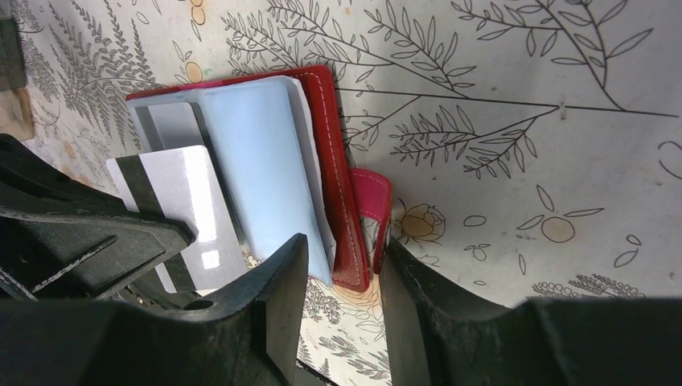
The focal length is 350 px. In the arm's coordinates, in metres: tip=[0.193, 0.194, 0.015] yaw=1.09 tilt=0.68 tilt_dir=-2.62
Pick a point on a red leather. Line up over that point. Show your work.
Red leather: at (351, 267)
Spot straight below the gripper: (348, 234)
Offset right in the image ≈ 0.001 m
Offset up in the image ≈ -0.019 m
Image right, in the arm's axes = (cos(yaw), sin(yaw)) = (cos(1.09), sin(1.09)) = (0.462, 0.887)
Image up, in the arm's axes = (-sin(yaw), cos(yaw)) = (-0.887, 0.462)
Move = offset right · image right + offset up · image up = 0.001 · (0.462, 0.887) + (-0.019) · (-0.887, 0.462) = (0.017, -0.008) m
Target = tip + move = (0.193, 0.194) + (0.017, -0.008) = (0.210, 0.186) m
Distance to move = √(0.017² + (-0.008)²) = 0.019 m
Already lined up (within 0.02 m)? 0.019 < 0.02, so yes
